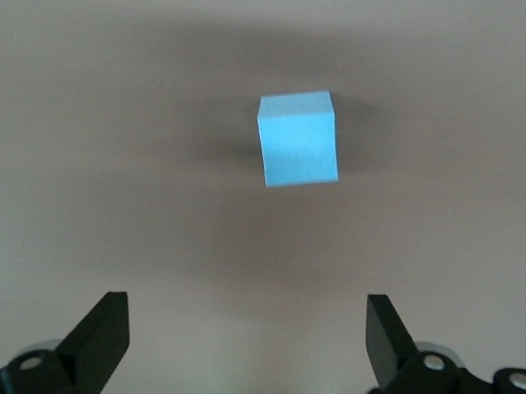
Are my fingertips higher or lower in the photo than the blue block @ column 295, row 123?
lower
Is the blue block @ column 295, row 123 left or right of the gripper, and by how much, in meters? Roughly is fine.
0.03 m right
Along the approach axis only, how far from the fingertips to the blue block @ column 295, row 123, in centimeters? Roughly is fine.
~16 cm
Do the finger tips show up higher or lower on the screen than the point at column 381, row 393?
higher
